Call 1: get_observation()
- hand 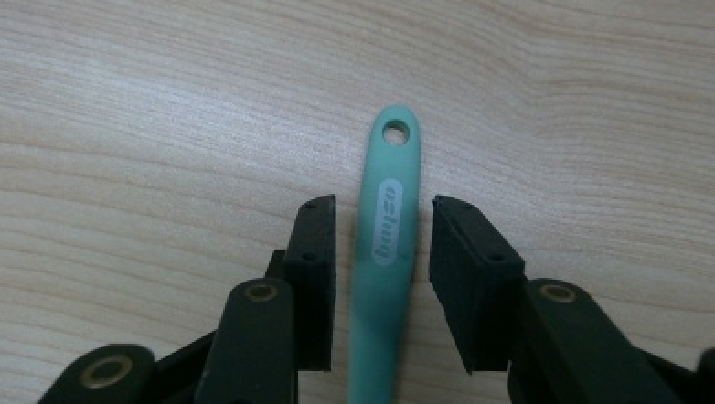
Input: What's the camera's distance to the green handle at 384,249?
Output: 4.5 inches
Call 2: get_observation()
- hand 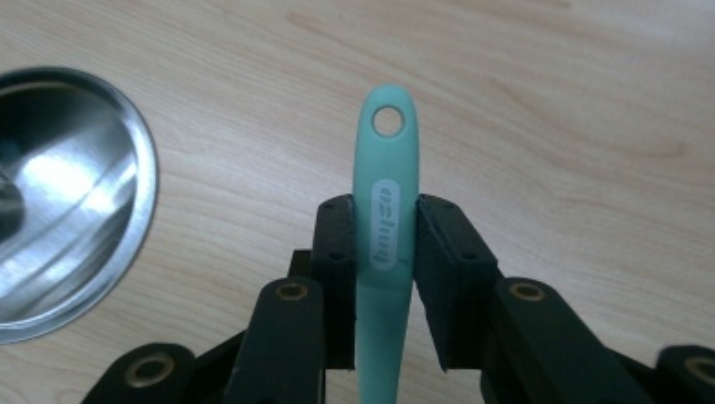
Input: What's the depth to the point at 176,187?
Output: 8.0 inches
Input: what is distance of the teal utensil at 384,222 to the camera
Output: 4.0 inches
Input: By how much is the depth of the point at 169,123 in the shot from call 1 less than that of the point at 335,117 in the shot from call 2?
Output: 3.3 inches
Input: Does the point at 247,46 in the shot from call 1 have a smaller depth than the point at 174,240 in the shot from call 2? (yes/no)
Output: yes
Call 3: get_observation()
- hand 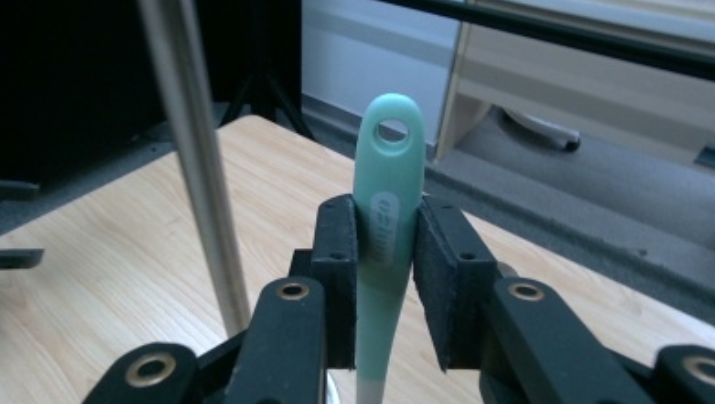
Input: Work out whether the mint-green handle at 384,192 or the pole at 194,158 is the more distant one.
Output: the pole
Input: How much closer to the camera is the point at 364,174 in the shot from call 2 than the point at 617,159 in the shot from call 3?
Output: 65.2 inches
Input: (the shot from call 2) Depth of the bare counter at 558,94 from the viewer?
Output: 8.1 inches
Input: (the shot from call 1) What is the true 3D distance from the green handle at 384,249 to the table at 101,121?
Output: 3.9 inches
